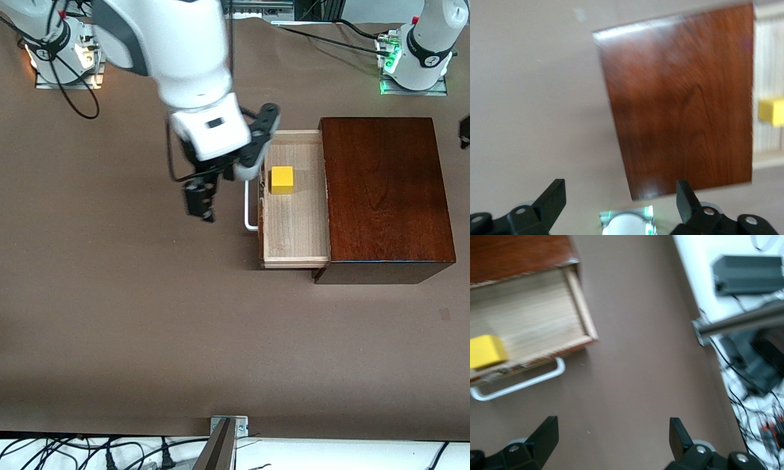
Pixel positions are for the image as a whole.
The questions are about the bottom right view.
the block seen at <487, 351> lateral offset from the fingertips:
23 centimetres left
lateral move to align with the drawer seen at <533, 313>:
18 centimetres left
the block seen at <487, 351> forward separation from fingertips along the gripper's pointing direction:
17 centimetres
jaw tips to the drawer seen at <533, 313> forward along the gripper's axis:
24 centimetres
